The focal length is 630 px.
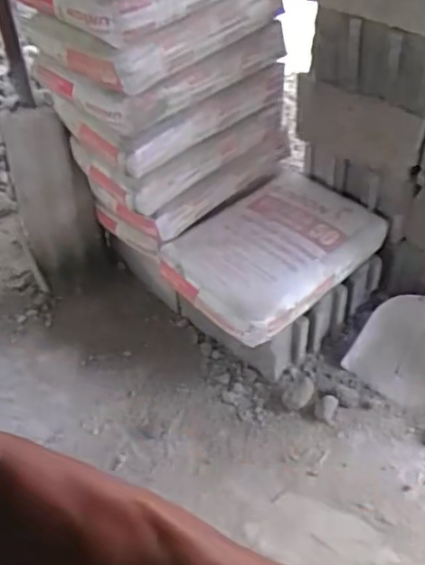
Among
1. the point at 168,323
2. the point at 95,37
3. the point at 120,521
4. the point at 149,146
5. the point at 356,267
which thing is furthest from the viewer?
the point at 168,323

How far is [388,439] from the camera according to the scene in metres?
1.578

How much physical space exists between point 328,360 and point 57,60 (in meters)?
1.086

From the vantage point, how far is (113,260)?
6.758 feet

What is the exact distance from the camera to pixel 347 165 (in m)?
1.807

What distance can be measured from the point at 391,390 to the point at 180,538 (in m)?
1.437

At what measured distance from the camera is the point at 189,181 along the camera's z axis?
165.8cm

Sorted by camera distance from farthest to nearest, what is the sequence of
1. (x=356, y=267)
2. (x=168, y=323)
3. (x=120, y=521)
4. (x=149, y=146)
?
1. (x=168, y=323)
2. (x=356, y=267)
3. (x=149, y=146)
4. (x=120, y=521)

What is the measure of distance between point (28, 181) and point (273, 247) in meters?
0.751

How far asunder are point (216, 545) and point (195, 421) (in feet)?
4.378

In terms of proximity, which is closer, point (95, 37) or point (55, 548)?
point (55, 548)

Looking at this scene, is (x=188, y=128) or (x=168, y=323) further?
(x=168, y=323)

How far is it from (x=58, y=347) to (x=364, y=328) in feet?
2.917

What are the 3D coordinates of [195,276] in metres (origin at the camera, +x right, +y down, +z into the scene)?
(-0.042, -0.015, 1.622)

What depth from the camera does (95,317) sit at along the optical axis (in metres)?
1.942

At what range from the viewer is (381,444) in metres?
1.570

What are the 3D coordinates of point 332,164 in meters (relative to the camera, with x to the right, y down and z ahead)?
(0.355, -0.350, 1.844)

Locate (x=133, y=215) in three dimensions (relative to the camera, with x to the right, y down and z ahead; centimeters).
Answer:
(-21.4, -18.3, 172.1)

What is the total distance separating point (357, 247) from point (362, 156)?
0.896ft

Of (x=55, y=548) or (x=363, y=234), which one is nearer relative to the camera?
(x=55, y=548)

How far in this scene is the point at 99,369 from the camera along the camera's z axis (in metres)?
1.807

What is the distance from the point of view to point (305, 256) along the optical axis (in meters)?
1.630

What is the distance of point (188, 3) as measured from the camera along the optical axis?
131.0 centimetres
